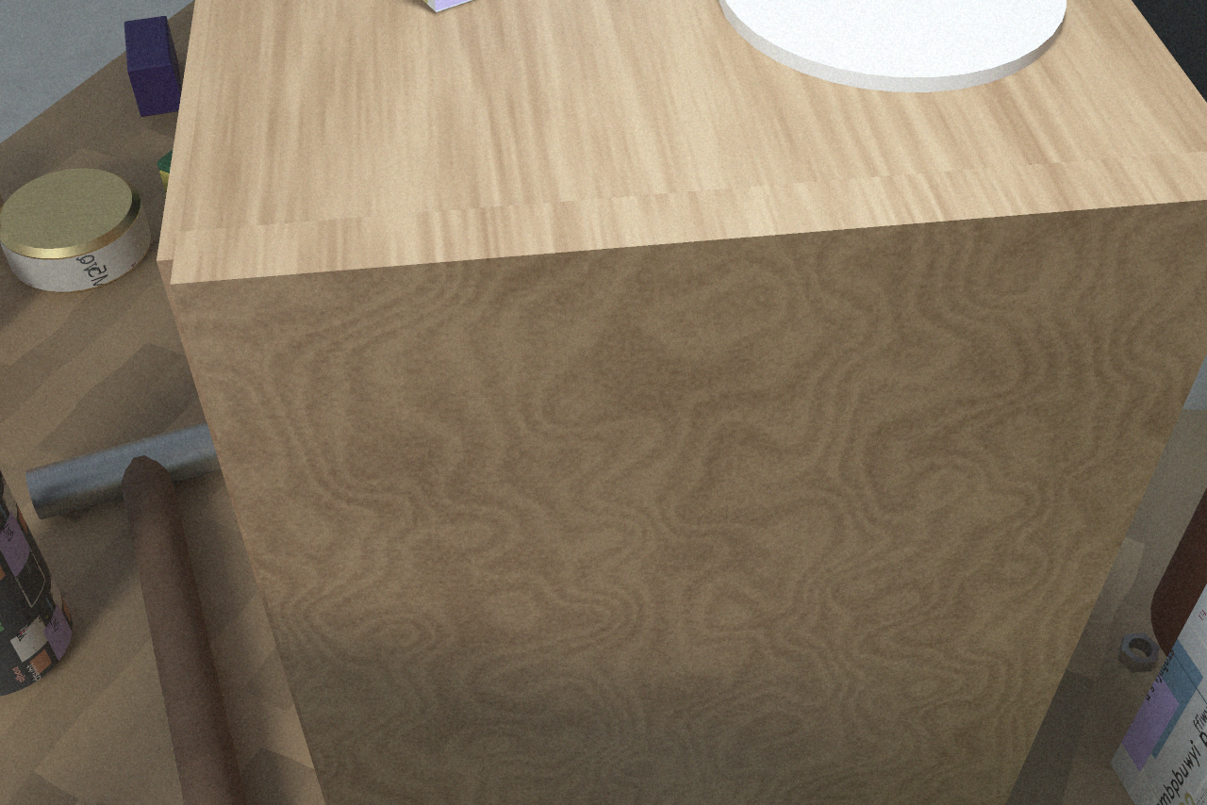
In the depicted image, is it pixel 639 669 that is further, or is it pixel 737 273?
pixel 639 669

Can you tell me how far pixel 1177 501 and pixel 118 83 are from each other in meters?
0.750

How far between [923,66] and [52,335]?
0.630 meters

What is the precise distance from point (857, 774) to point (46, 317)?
1.885ft

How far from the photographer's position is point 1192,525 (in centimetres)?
62.5

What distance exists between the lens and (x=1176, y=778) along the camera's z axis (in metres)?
0.564

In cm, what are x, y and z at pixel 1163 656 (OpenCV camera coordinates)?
(26.5, 12.1, 65.4)

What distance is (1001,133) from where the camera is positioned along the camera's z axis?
0.305m

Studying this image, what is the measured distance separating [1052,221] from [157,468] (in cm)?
53.1

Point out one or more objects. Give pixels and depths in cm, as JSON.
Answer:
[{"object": "nut", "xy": [1141, 645], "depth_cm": 65.4}, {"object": "hammer", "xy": [161, 588], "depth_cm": 65.0}]

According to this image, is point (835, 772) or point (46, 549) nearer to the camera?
point (835, 772)

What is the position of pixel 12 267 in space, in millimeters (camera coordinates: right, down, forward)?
(-354, -81, 827)

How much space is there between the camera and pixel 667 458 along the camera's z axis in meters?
0.328

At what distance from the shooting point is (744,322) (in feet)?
0.977

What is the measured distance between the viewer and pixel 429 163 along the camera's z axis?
298mm

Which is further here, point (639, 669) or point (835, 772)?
point (835, 772)

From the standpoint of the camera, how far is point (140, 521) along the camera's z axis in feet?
2.230

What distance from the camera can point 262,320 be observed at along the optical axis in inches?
11.04
